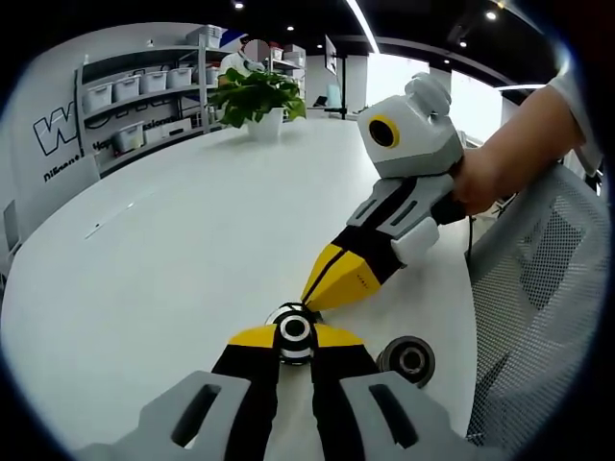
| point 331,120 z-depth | 145.6cm |
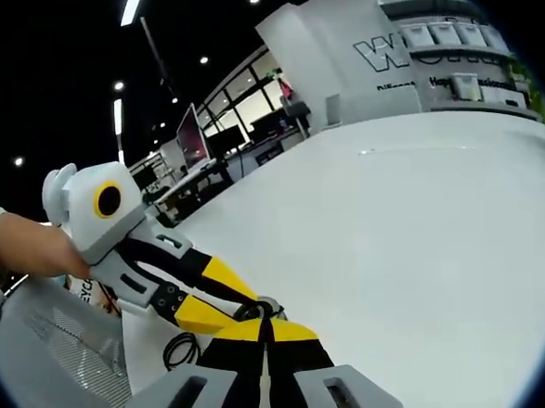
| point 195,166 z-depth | 80.4cm |
